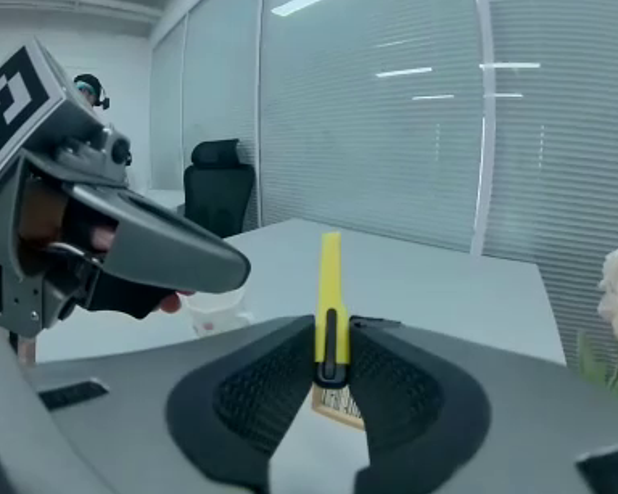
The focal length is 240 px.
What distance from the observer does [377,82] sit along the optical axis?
757 millimetres

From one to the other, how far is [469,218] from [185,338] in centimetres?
85.2

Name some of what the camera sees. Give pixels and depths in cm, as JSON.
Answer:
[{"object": "knife", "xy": [330, 295], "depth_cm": 13.3}]

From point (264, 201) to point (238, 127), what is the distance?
0.51m

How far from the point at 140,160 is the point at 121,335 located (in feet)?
10.16

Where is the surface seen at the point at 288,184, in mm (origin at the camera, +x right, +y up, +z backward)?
(-106, 318, -1210)

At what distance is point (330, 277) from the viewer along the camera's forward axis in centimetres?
13.9

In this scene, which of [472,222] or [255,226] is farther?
[255,226]

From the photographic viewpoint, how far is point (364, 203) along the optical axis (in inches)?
37.79

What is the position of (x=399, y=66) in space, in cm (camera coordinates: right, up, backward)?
(32.7, 64.0, -68.1)

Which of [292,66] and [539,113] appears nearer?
[539,113]

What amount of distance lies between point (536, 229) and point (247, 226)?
4.839ft

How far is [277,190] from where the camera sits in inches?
50.29

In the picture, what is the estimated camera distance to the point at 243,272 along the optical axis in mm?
146

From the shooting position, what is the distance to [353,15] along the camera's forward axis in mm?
703

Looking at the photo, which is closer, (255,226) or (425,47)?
(425,47)

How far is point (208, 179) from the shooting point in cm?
142.7

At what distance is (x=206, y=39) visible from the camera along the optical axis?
1382mm
